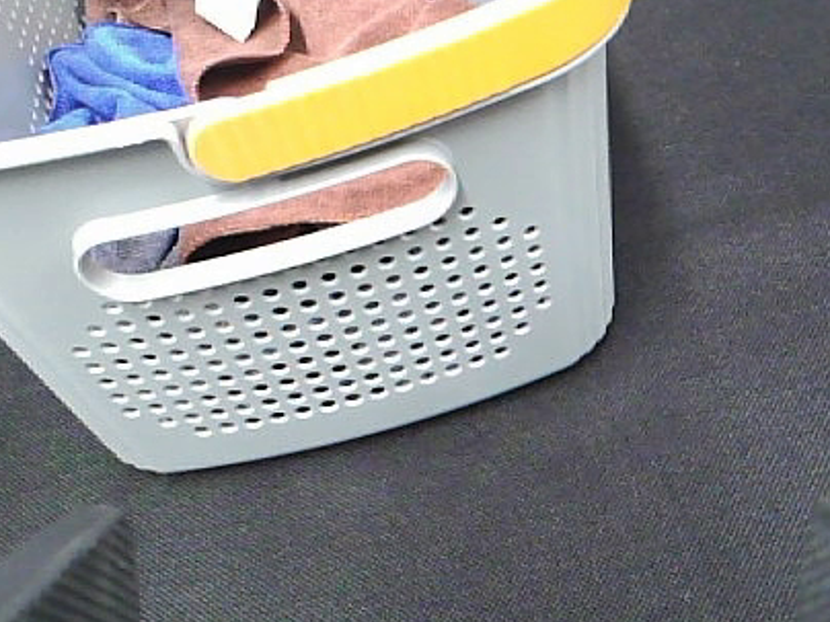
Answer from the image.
Q: Left/right offset of the grey perforated basket at (348, 317) with respect to the end effector? Tell me briefly.
A: Best guess: 3.9 centimeters left.
Q: Which way should the end effector shift to line up with the blue cloth at (109, 74), left or right? Tell me briefly.
A: Should be left.
Q: How much reach is still needed along the approach axis to get level with the blue cloth at (109, 74)? Tell me briefly.
A: About 39.9 centimeters.
Q: Compute the depth of the grey perforated basket at (348, 317) in camera coordinates. Tell me briefly.
A: About 36.7 centimeters from the camera.
Q: In the camera on the hand, the blue cloth at (109, 74) is how much up or down from the gripper center line? Tell me briefly.
A: 0.4 centimeters up.
